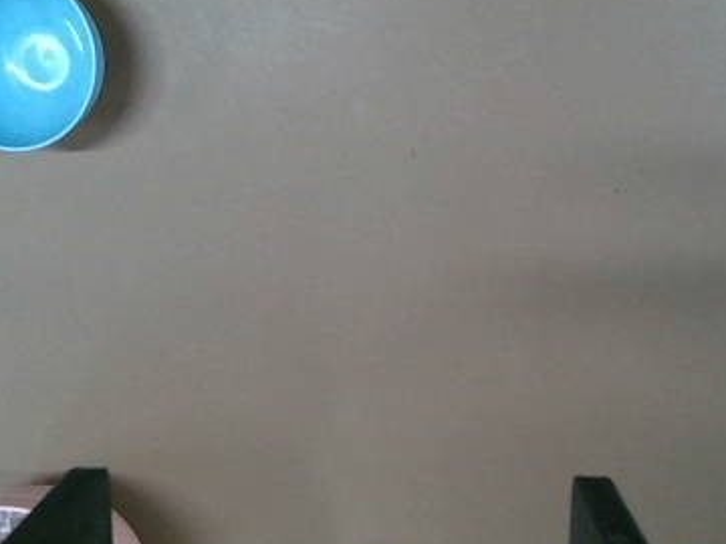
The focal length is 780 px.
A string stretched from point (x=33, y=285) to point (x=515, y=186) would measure 404 mm.
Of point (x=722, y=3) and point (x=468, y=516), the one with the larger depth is point (x=468, y=516).
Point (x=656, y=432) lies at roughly 633 mm from the camera.
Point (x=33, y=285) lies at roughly 661 mm from the camera.
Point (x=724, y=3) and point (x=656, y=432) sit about 338 mm from each other.
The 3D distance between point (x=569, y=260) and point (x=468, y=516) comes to 235 mm.
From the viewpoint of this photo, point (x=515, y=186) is 597 mm away.
